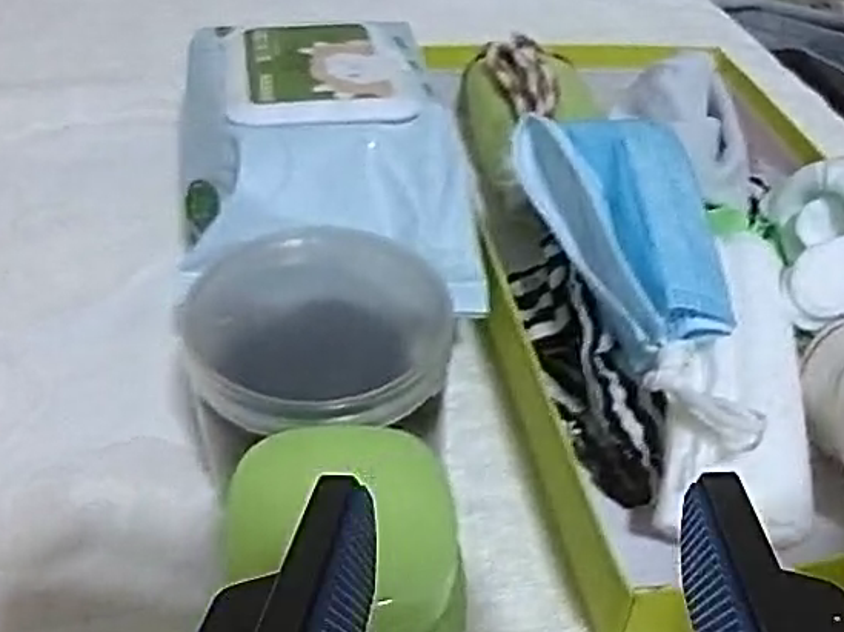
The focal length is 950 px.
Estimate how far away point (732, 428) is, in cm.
24.2
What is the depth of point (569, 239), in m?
0.270
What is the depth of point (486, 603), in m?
0.236
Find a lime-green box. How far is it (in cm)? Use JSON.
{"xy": [614, 588], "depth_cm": 21.6}
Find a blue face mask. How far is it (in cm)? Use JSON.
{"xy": [614, 191], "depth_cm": 27.6}
